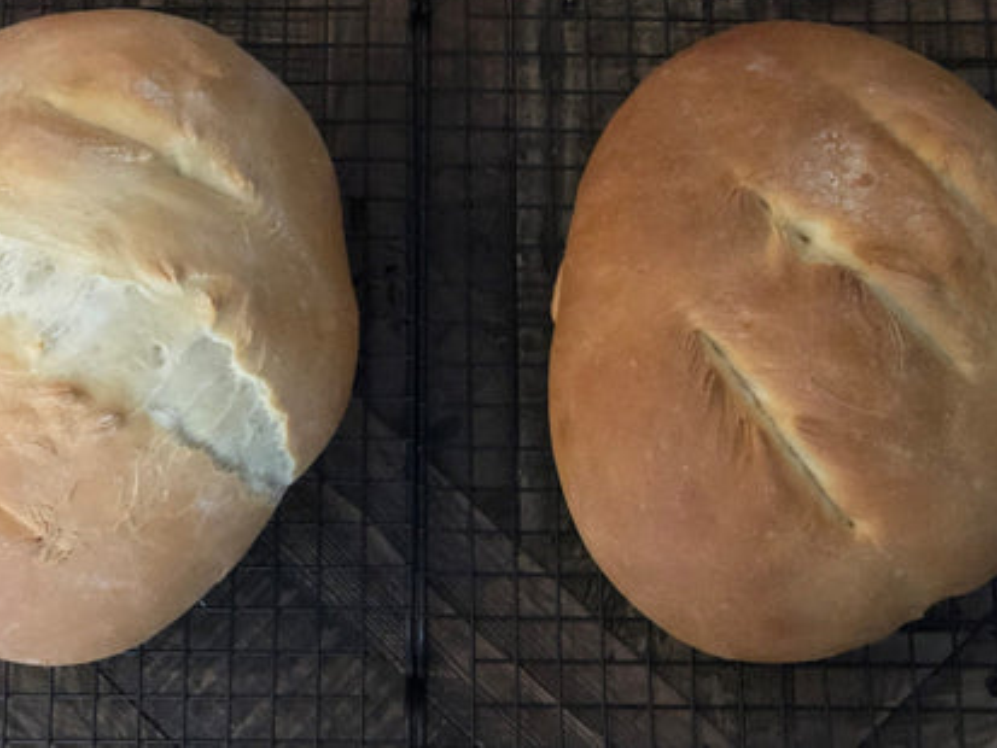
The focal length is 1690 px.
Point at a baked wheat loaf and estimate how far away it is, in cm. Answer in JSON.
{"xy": [95, 326], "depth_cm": 58.3}
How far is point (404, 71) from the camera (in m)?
0.712
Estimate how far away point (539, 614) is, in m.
0.684
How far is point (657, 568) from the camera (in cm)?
60.1
